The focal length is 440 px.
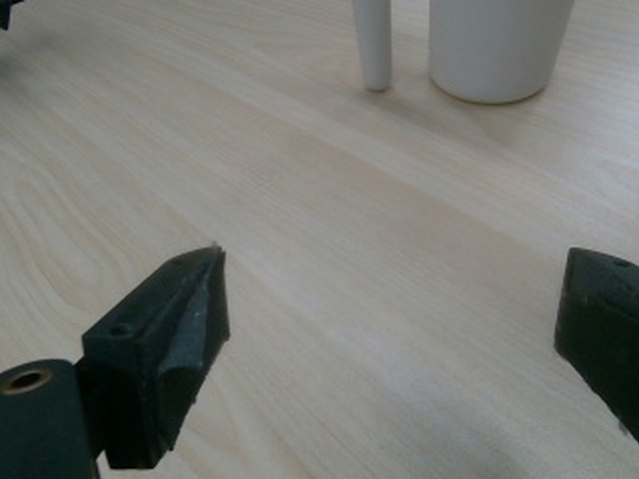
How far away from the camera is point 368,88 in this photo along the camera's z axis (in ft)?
0.843

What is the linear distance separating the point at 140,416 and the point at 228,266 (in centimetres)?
12.3

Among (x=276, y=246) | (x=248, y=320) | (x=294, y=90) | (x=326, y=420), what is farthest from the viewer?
(x=294, y=90)

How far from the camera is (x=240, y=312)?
0.570ft

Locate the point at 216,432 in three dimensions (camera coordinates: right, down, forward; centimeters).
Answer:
(-3.4, 6.4, 14.5)

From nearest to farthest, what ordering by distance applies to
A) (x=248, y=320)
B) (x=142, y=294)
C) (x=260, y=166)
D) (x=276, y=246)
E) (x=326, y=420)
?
(x=142, y=294)
(x=326, y=420)
(x=248, y=320)
(x=276, y=246)
(x=260, y=166)

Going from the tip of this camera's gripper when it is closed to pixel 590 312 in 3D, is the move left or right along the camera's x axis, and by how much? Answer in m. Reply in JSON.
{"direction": "right", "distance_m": 0.036}

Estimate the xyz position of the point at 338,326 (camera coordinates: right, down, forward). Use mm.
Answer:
(7, 33, 163)

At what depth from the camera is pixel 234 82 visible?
289 mm

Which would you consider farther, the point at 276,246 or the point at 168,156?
the point at 168,156

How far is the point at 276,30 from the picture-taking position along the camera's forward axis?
0.329m

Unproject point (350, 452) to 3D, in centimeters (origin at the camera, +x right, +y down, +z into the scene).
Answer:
(1.0, 6.6, 13.5)

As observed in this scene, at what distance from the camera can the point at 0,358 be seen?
177 mm

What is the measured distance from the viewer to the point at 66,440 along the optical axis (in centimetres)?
5.2

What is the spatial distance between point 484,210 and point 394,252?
4.6cm

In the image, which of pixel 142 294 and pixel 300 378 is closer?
pixel 142 294

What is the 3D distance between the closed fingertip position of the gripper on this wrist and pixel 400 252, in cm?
7.2

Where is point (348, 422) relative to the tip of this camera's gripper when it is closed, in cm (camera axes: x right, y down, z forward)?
(-0.7, 5.3, 2.9)

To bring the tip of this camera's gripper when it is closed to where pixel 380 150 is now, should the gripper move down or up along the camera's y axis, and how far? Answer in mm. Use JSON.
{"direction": "up", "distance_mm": 53}

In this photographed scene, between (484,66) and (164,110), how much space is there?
0.191m

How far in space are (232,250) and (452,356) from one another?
103mm

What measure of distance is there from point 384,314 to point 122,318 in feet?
0.361

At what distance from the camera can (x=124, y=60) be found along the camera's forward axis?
0.331 metres

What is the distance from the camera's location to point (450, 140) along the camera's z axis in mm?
221

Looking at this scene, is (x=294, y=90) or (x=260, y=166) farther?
(x=294, y=90)

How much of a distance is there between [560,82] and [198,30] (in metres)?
0.267

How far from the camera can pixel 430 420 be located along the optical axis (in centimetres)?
13.7
